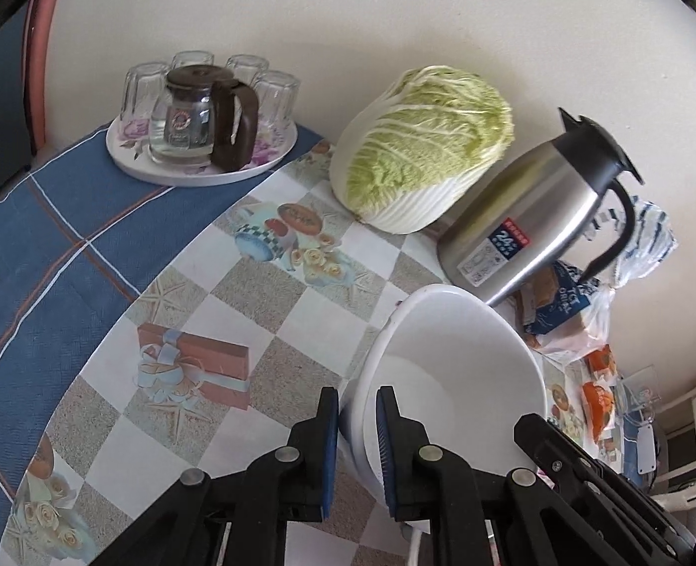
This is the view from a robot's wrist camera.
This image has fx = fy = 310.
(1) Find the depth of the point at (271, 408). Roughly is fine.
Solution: Approximately 206 millimeters
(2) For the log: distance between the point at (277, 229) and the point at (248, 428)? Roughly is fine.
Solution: Approximately 192 millimeters
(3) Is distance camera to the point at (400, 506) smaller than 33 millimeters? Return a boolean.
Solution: False
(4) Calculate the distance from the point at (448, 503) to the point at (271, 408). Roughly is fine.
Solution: Approximately 178 millimeters
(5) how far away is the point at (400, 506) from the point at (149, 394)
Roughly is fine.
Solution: Approximately 194 millimeters
